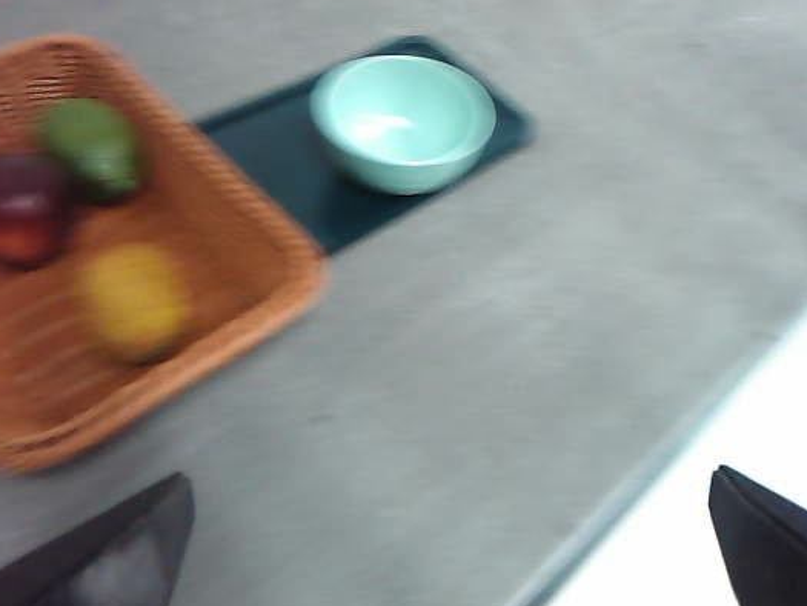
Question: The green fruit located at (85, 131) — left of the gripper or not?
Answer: yes

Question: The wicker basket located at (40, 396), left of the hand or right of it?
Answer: Left, that's it.

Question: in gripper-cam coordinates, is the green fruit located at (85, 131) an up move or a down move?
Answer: Needs to go up.

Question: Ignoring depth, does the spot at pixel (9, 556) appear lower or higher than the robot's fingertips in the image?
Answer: The spot at pixel (9, 556) is lower in the image.

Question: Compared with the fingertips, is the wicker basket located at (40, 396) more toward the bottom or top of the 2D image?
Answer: The wicker basket located at (40, 396) is closer to the top edge than the fingertips.

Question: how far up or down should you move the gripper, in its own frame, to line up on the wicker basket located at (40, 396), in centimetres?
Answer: You'd move 10.5 centimeters down.

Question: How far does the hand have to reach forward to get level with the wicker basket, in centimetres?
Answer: 24.7 centimeters from the fingertips.

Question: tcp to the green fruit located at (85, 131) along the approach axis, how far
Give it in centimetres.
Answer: 34.8 centimeters ahead.

